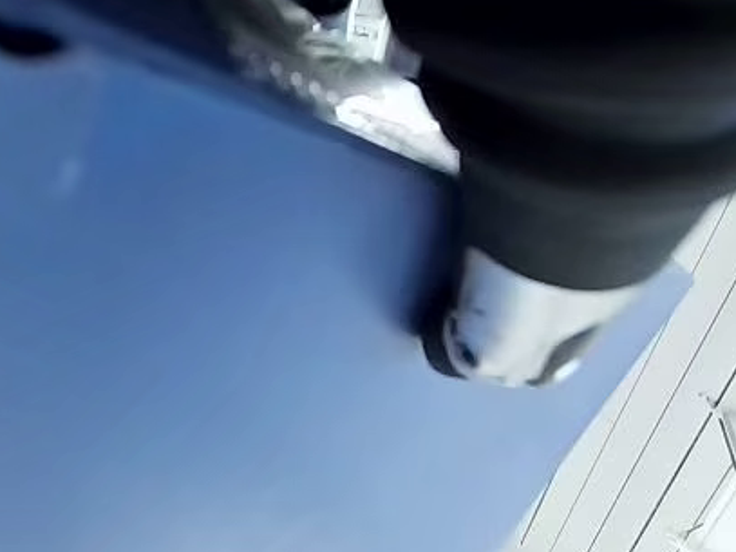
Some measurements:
Out of point <165, 516> and point <492, 176>, which one is the farther away?

Point <165, 516>

Find the distance between point <158, 339> and the camera. Measure in centimeters. Roughly is fine.

7 centimetres

What's the camera's distance to point <111, 344>? Measure in centimeters. Roughly is fine.

7 centimetres

Where along the depth axis is point <679, 73>, counting from the camera? Measure in centimeters. Roughly is fine.

5 centimetres

What is the depth value of point <512, 194>? Measure in centimeters. Roughly is fine.

7 centimetres

